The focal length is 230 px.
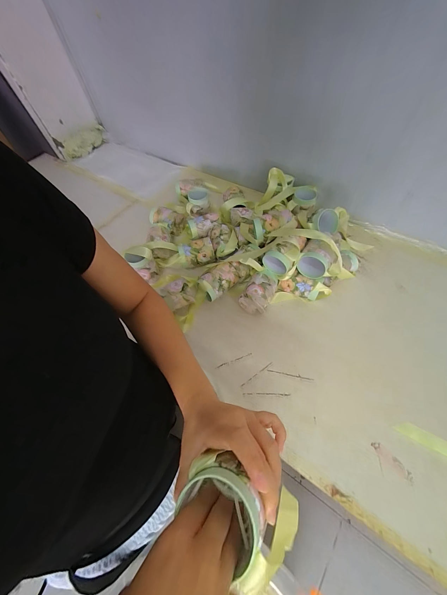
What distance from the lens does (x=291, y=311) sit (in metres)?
0.581

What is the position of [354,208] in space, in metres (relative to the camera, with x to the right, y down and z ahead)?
(0.451, -0.305, 0.783)

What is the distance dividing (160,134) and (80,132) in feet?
1.345

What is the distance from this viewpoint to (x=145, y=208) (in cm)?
83.1

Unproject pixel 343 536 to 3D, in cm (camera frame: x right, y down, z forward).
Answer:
(44.9, 89.6, 85.3)

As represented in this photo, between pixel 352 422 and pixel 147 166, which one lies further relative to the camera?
pixel 147 166

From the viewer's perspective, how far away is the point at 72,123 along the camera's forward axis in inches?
38.76

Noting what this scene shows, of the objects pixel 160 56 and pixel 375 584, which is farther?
pixel 375 584

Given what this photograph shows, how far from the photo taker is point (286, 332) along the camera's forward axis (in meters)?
0.552

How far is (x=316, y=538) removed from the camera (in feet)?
2.776

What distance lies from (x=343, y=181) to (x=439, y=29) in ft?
1.143

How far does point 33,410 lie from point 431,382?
0.668 m

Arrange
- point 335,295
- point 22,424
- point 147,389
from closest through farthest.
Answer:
point 22,424 → point 147,389 → point 335,295

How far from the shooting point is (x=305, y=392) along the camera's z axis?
1.604 ft

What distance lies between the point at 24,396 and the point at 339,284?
2.137 feet

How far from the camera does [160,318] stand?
1.096 feet

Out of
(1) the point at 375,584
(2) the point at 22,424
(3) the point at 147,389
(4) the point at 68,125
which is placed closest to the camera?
(2) the point at 22,424

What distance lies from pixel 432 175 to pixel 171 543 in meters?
0.874

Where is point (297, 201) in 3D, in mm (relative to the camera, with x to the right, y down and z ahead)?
(224, -289, 687)

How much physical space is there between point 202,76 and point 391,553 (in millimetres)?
1633

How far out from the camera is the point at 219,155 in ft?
2.567

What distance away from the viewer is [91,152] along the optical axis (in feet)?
3.438
